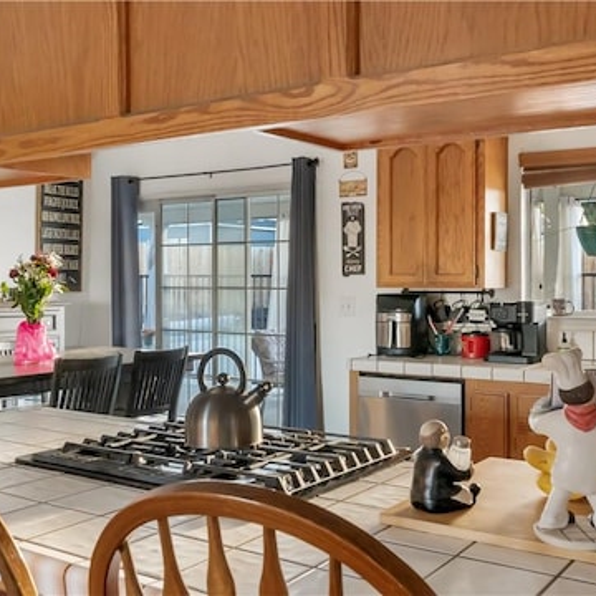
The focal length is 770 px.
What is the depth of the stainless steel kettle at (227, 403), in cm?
176.7
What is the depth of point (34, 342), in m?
4.14
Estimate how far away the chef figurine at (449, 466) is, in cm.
134.8
